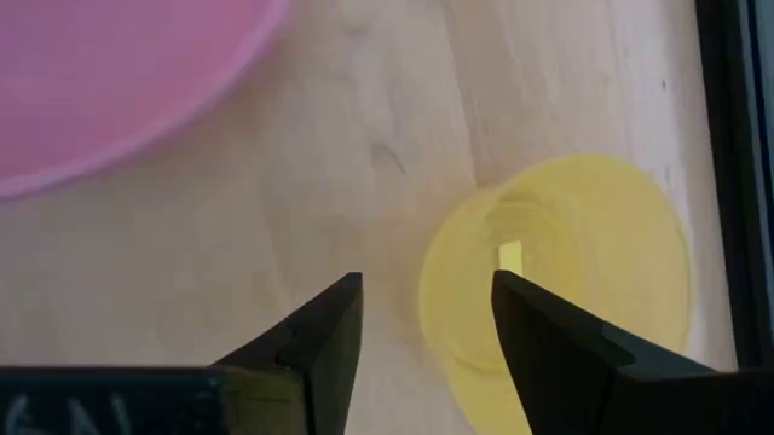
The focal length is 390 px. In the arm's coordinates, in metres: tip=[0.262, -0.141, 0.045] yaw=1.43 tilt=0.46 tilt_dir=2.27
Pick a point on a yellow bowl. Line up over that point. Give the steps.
Yellow bowl: pixel (584, 212)
Where the gripper would land: (378, 264)
Error right in the image ≈ 0.100 m
Error up in the image ≈ 0.020 m
Image right, in the arm's axes = (cos(yaw), sin(yaw)) = (cos(1.43), sin(1.43)) = (0.140, 0.990)
Image up, in the arm's axes = (-sin(yaw), cos(yaw)) = (-0.990, 0.140)
Move = error right × image right + error up × image up = 0.100 × (0.140, 0.990) + 0.020 × (-0.990, 0.140) = (-0.006, 0.102) m
Goal = tip + move = (0.262, -0.141) + (-0.006, 0.102) = (0.256, -0.039) m
Length of the move = √((-0.006)² + 0.102²) = 0.102 m
Lined up already (within 0.02 m)? 0.102 ≥ 0.02, so no
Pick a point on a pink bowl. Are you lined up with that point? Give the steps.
Pink bowl: pixel (116, 65)
Where the gripper would land: (378, 264)
Error right in the image ≈ -0.087 m
Error up in the image ≈ 0.065 m
Image right, in the arm's axes = (cos(yaw), sin(yaw)) = (cos(1.43), sin(1.43)) = (0.140, 0.990)
Image up, in the arm's axes = (-sin(yaw), cos(yaw)) = (-0.990, 0.140)
Move = error right × image right + error up × image up = -0.087 × (0.140, 0.990) + 0.065 × (-0.990, 0.140) = (-0.077, -0.077) m
Goal = tip + move = (0.262, -0.141) + (-0.077, -0.077) = (0.185, -0.218) m
Length of the move = √((-0.077)² + (-0.077)²) = 0.109 m
Lined up (within 0.02 m)? 0.109 ≥ 0.02, so no
